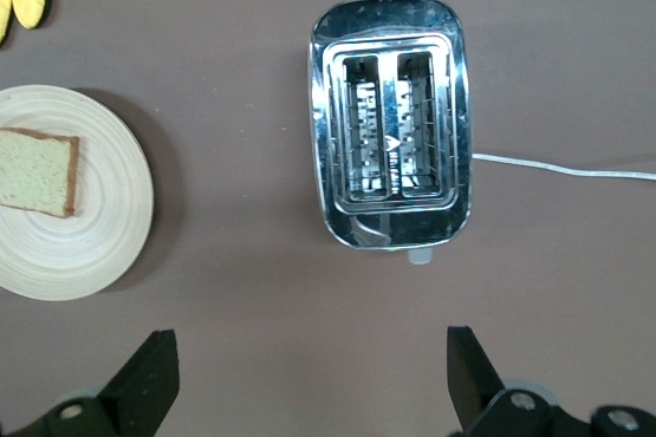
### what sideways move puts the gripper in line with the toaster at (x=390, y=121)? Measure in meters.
0.060 m right, approximately.

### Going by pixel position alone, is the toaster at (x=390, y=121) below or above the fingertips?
In the picture, the toaster at (x=390, y=121) is above the fingertips.

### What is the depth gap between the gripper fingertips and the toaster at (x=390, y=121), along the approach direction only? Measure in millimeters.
Approx. 293 mm.

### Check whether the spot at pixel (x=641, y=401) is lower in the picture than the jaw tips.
Yes.

